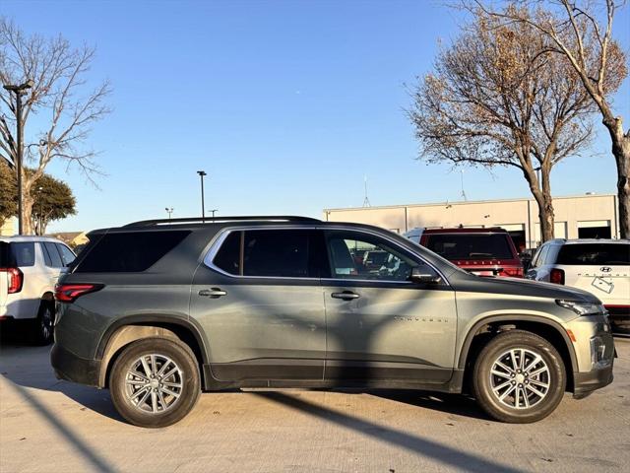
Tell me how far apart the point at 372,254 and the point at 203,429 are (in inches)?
89.8

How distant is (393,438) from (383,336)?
87cm

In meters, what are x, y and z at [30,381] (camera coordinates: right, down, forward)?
(-3.65, 1.86, 7.06)

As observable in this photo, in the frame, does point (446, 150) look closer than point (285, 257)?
No

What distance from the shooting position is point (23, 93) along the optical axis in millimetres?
21875

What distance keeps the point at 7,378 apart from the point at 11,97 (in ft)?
65.9

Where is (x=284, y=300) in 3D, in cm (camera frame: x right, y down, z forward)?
(-28, 58, 507)

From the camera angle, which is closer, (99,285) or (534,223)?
(99,285)

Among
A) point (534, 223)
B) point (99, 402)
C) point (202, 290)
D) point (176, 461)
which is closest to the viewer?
point (176, 461)

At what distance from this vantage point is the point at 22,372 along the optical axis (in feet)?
24.9

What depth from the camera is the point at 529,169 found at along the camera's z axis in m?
21.8

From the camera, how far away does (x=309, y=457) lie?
4359 mm

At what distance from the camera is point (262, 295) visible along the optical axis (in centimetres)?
509

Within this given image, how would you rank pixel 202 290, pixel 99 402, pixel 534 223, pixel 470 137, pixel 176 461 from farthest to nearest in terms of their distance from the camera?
pixel 534 223
pixel 470 137
pixel 99 402
pixel 202 290
pixel 176 461

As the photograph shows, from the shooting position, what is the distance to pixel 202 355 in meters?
5.17

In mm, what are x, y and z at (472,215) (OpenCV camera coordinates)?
(14815, -1985, 51750)

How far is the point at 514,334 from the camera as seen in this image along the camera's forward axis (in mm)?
5086

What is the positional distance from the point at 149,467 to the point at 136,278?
175 cm

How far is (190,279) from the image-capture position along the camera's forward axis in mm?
5180

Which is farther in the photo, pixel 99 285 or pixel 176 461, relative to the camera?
pixel 99 285

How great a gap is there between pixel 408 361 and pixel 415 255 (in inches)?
38.2

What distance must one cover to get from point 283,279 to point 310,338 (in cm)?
60

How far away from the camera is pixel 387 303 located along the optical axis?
5.02 meters
